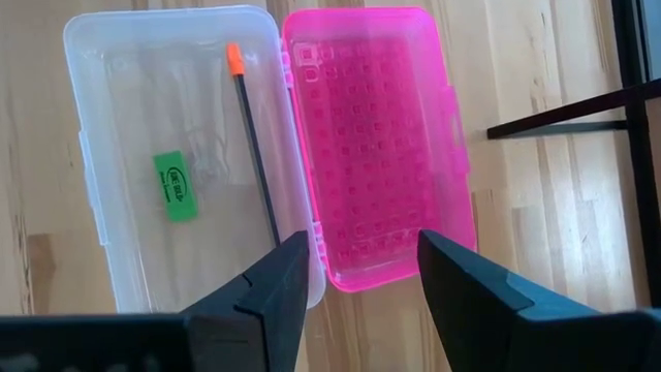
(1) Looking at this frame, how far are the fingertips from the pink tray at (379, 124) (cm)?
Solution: The pink tray is 20.4 cm away.
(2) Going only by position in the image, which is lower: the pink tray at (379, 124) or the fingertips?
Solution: The fingertips are lower in the image.
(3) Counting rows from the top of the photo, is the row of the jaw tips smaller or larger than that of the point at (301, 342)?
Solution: The row number is smaller for the jaw tips.
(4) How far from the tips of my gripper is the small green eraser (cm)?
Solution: Around 18.3 cm to the small green eraser.
